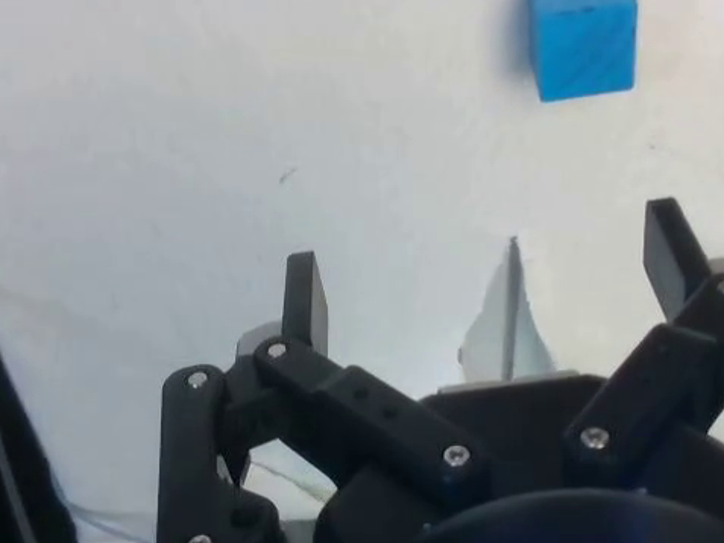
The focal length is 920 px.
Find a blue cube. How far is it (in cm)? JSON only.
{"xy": [582, 38], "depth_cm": 46.9}
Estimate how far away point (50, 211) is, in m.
0.613
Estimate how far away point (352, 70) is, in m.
0.538
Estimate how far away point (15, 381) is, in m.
0.725
